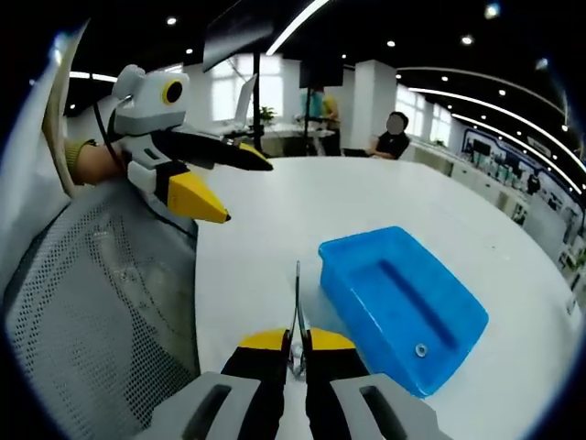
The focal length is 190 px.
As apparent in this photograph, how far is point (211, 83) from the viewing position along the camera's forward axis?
2.755 meters

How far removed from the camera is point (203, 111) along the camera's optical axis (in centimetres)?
305.0

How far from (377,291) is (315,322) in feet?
0.275

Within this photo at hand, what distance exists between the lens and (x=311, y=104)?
5.017 ft

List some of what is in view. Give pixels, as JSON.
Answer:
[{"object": "tweezers", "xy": [298, 297]}]

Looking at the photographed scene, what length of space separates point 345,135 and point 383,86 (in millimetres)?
1613

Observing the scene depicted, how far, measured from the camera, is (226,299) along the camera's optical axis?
0.194 m

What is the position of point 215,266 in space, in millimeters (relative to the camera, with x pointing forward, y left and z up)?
(234, 104, -41)

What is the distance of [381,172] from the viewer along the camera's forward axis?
63.4 cm

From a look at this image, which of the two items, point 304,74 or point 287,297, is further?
point 304,74

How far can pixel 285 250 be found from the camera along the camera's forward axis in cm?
26.6

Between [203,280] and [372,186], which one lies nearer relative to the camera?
[203,280]

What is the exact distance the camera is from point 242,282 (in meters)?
0.215

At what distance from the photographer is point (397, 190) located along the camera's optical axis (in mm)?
496

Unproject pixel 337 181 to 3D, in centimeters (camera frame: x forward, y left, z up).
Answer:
(50.7, -11.5, 14.5)

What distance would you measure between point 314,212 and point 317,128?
7.003ft

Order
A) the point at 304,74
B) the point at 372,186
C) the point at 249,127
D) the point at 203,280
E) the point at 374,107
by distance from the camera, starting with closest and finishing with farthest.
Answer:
1. the point at 203,280
2. the point at 372,186
3. the point at 249,127
4. the point at 304,74
5. the point at 374,107

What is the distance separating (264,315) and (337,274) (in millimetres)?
84
